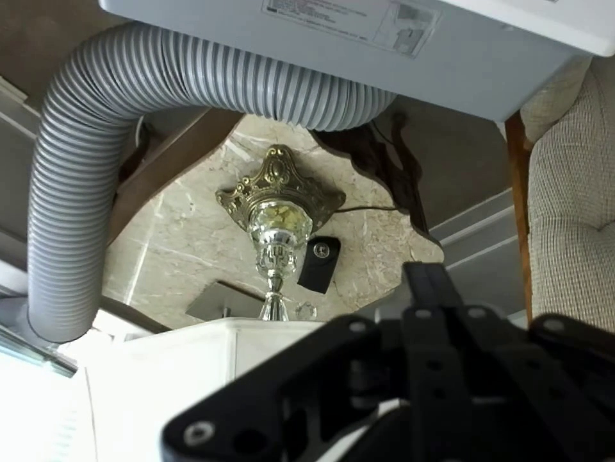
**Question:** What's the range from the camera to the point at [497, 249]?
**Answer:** 1563 mm

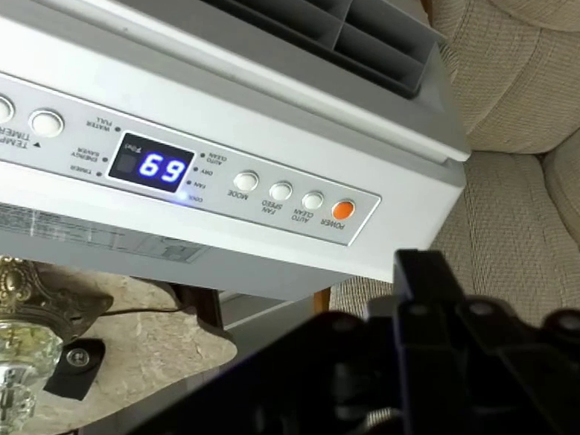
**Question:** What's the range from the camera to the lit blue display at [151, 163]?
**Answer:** 313 mm

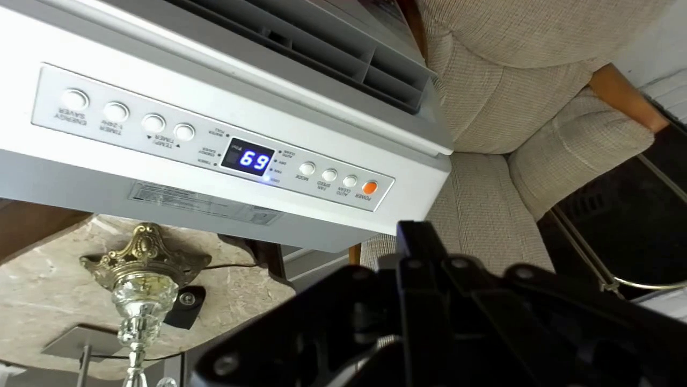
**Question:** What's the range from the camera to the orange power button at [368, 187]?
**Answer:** 417 mm

